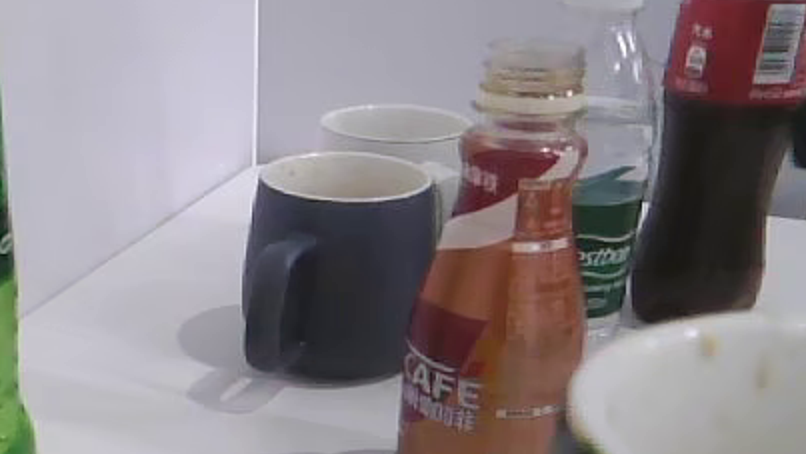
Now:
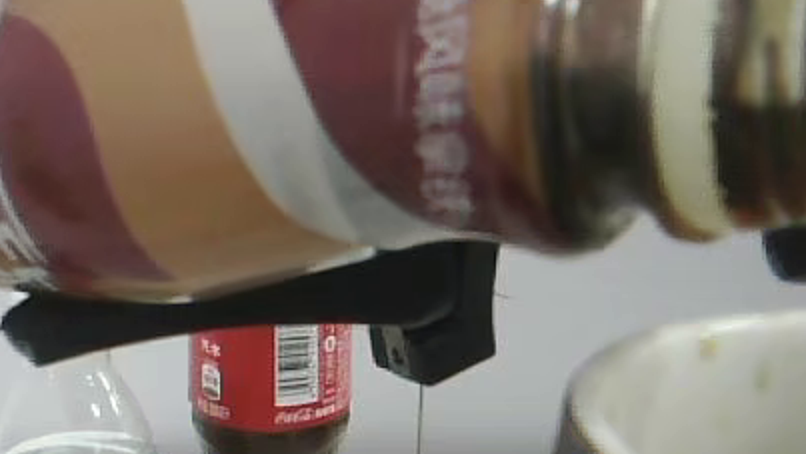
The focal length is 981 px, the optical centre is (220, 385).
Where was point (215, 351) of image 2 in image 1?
[706, 34]
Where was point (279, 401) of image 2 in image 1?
[756, 78]
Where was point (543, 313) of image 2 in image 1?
out of view
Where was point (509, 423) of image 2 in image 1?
out of view
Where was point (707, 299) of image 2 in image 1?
out of view
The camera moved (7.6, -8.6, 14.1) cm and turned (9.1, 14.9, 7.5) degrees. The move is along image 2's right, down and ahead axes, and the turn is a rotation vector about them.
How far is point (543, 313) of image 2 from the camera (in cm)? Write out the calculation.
In image 1: out of view, so can't triangulate
Depth by eye ~ 60.0 cm
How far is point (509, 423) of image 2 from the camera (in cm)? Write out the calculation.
In image 1: out of view, so can't triangulate
Depth by eye ~ 62.5 cm
